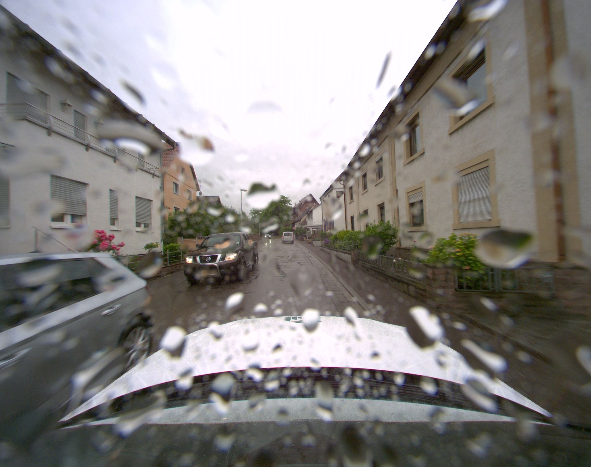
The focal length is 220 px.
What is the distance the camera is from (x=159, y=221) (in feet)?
35.9

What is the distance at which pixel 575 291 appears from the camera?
11.2ft

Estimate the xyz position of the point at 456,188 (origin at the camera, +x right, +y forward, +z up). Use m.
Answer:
(4.33, 6.11, 1.20)

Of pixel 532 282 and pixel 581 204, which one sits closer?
pixel 581 204

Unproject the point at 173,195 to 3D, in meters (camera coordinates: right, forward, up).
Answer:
(-14.09, 24.68, 3.99)

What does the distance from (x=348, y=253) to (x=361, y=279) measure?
3205 mm

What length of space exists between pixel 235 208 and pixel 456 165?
26.6 m

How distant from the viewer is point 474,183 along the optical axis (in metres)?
5.46

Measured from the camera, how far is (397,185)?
9.68 m

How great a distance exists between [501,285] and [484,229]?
1.32 m

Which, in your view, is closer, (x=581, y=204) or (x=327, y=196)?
(x=581, y=204)

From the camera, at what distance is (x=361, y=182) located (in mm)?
15355

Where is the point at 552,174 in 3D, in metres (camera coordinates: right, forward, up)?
(4.20, 3.68, 0.95)

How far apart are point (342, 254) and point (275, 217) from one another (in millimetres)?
69010

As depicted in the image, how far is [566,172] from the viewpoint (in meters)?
3.55

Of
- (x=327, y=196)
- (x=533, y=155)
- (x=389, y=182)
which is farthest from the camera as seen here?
(x=327, y=196)

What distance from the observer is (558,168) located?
365 cm

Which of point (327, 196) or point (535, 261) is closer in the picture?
point (535, 261)

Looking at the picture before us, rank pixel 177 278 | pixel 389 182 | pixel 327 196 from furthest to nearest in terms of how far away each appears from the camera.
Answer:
pixel 327 196, pixel 389 182, pixel 177 278

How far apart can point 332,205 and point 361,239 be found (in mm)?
18905

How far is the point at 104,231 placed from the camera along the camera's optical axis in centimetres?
683

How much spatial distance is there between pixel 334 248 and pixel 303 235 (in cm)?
3219

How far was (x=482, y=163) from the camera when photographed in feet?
17.1
